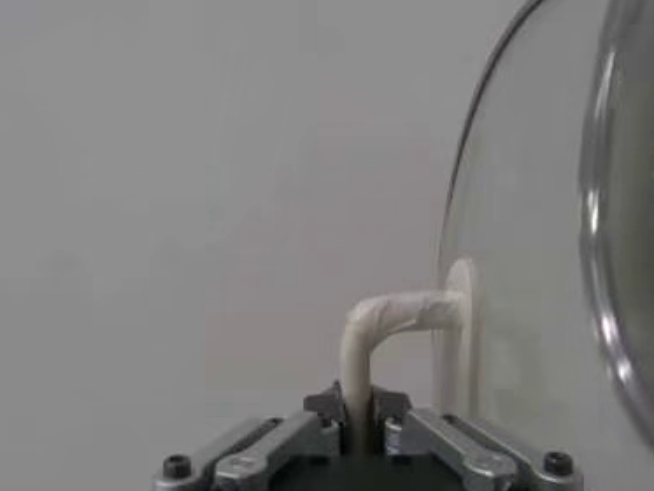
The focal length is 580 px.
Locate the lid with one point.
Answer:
(528,256)

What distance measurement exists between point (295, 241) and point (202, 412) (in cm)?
18.0

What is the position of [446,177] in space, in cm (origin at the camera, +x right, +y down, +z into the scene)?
(11.0, -6.2, 53.9)

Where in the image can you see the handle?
(397, 316)

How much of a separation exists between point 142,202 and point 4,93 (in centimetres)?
16.5

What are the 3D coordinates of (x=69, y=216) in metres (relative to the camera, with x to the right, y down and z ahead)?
(-0.239, -0.027, 0.532)

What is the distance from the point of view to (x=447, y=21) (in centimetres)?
54.3

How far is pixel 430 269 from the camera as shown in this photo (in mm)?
536

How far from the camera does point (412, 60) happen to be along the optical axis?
542 mm

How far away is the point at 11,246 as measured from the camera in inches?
20.88

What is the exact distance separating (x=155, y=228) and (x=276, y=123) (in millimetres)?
148

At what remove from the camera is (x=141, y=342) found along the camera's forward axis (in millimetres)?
528

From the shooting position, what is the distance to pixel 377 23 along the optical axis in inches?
21.35

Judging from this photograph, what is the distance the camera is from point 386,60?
1.776 feet

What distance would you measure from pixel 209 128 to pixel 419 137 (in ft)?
0.640

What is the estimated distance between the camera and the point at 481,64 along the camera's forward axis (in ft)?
1.781
